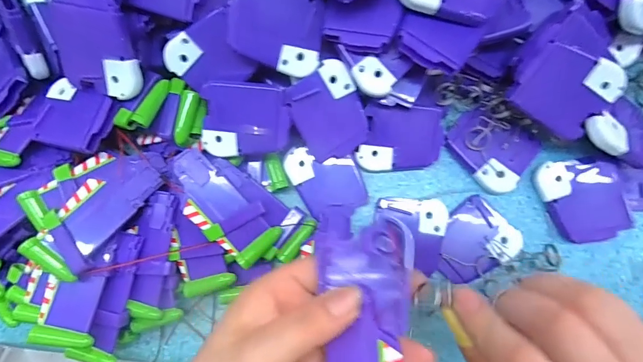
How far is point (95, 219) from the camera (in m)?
0.24
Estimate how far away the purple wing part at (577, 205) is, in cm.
26.0
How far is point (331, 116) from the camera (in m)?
0.26
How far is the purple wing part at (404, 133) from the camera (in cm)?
27.0
